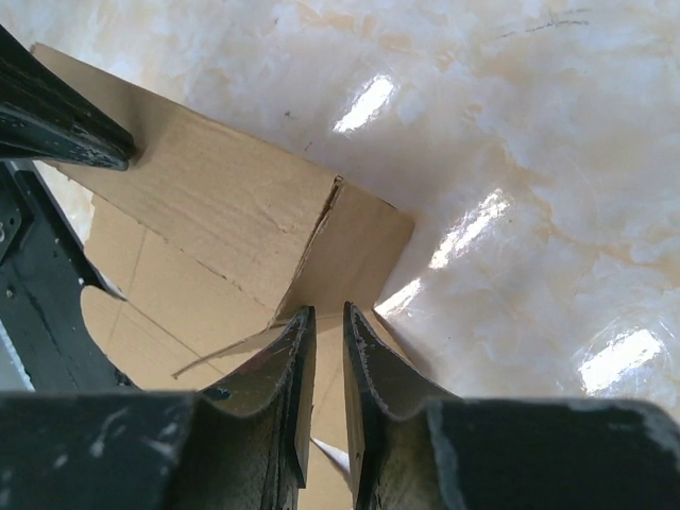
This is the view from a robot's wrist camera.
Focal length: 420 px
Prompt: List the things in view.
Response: Brown cardboard, black gripper fingers, a black tapered tool or arm, a dark panel

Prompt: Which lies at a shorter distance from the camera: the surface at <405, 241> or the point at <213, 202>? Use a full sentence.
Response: For the surface at <405, 241> versus the point at <213, 202>, closer to the camera is the point at <213, 202>.

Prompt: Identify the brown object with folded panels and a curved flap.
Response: It is a piece of folded cardboard, apparently an open box.

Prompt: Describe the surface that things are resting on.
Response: A glossy, marble-patterned floor or tabletop

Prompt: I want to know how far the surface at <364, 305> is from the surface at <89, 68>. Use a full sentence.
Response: The vector from the surface at <364, 305> to the surface at <89, 68> has a length of 162 millimetres.

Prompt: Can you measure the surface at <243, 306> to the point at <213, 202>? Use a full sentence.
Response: The surface at <243, 306> and the point at <213, 202> sit about 122 millimetres from each other.

